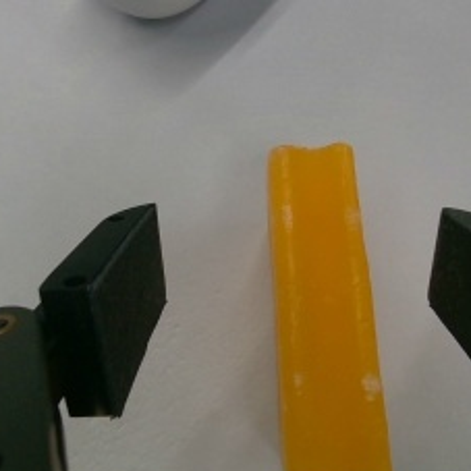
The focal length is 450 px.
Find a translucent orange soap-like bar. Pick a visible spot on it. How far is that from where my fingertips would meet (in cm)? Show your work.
Where the fingertips would meet: pixel (287, 229), depth ≈ 10.8 cm
Translucent orange soap-like bar: pixel (333, 418), depth ≈ 12.9 cm
Ahead = object depth − fingertip depth = 12.9 − 10.8 = 2.1 cm
Right of the fingertips ≈ 1.4 cm
Down from the fingertips ≈ 5.3 cm
Straight-line distance = √(ahead² + right² + down²) = √(2.1² + 1.4² + 5.3²) = 5.9 cm
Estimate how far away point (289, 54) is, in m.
0.246
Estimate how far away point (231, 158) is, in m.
0.226
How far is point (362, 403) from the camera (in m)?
0.130
